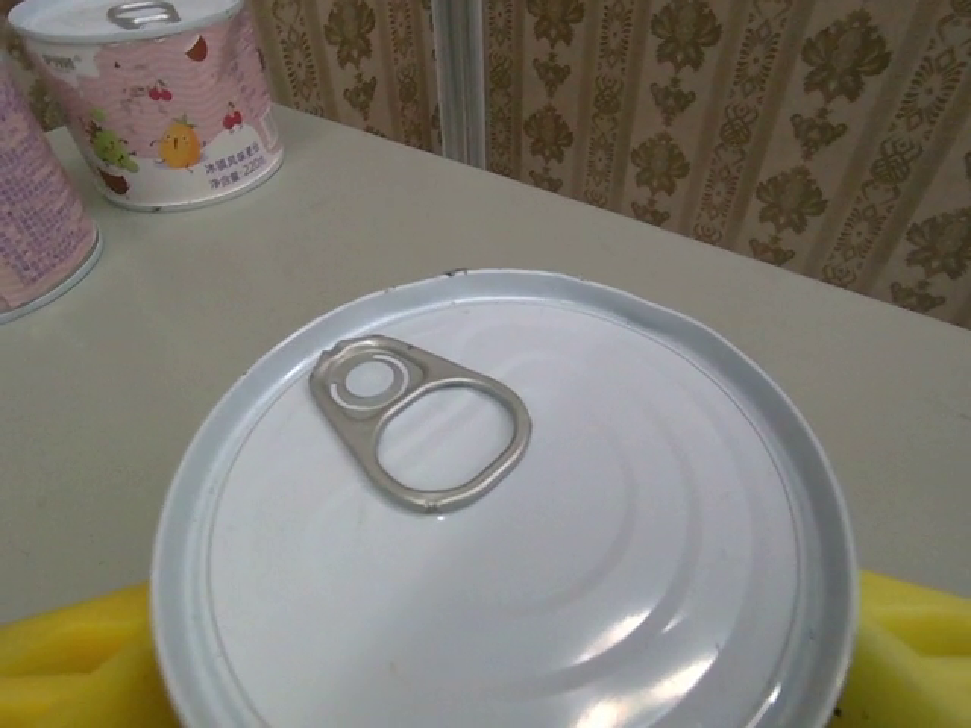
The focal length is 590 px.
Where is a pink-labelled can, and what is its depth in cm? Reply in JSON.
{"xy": [160, 90], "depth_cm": 19.5}
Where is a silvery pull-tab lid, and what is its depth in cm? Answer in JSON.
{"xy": [369, 378], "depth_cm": 8.6}
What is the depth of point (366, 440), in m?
0.078
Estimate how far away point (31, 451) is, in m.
0.146
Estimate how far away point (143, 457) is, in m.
0.144
